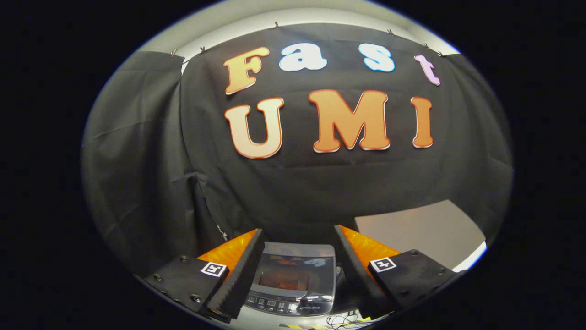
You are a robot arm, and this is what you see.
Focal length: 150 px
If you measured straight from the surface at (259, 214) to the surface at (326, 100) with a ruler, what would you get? 857 millimetres
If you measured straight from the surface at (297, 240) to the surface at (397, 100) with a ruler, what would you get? 1173 millimetres
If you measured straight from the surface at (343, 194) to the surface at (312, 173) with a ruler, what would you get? 221 millimetres
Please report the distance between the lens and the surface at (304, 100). 649 millimetres
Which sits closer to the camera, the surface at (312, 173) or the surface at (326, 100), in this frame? the surface at (326, 100)
